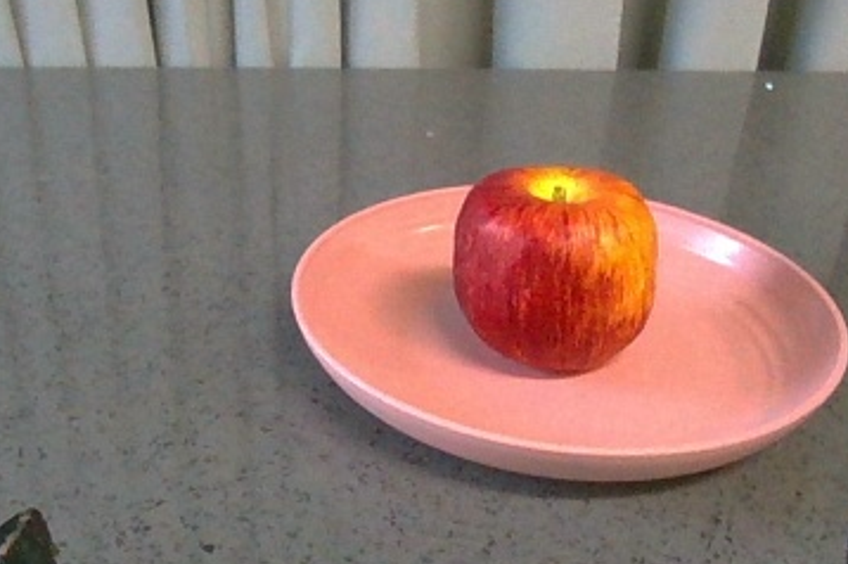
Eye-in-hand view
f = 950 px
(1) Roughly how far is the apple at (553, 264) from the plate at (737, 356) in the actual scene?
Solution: Around 9.1 cm, point to point.
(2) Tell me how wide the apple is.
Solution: 6.6 cm
